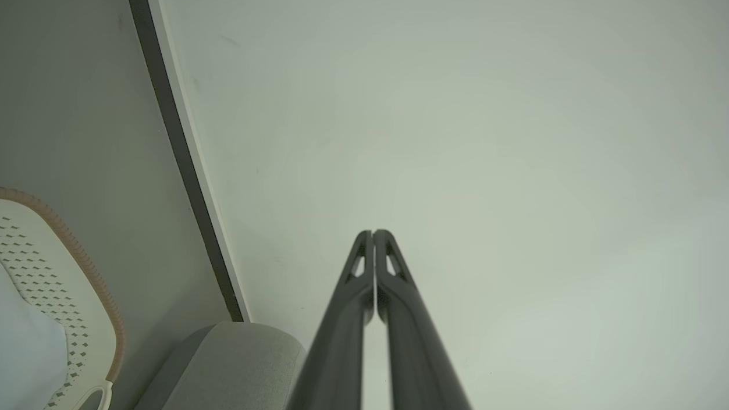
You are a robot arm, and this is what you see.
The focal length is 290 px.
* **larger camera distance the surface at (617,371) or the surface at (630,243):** surface at (617,371)
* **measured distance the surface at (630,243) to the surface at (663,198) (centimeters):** 14.3
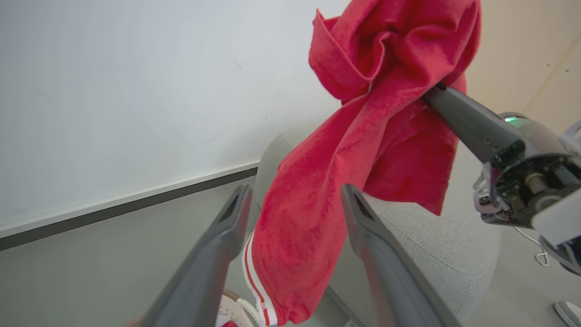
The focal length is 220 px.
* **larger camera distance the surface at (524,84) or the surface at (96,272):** surface at (524,84)
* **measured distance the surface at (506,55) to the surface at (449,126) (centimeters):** 142.4
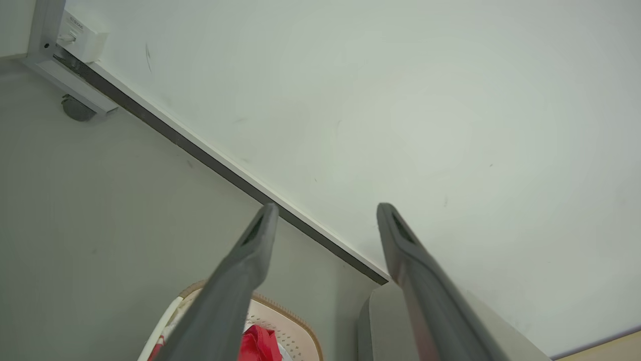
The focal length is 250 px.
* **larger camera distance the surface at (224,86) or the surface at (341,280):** surface at (341,280)
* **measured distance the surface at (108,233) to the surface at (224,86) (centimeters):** 42.7
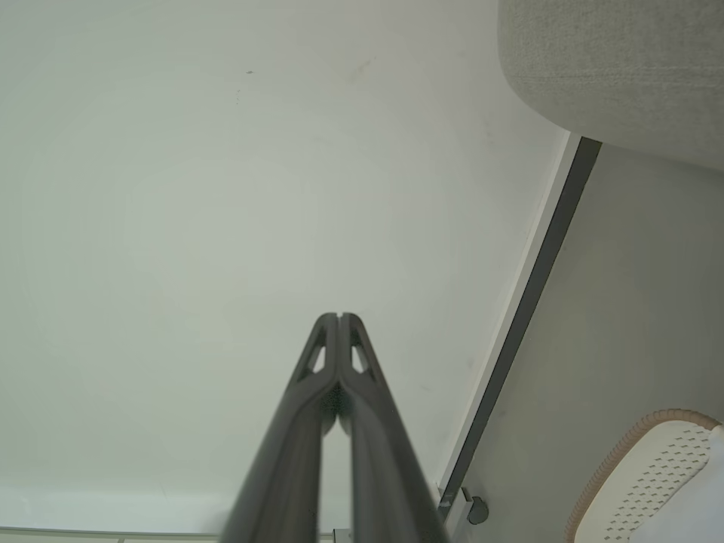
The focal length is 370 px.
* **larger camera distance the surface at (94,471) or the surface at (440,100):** surface at (94,471)
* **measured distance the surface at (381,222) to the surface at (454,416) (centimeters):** 56.4
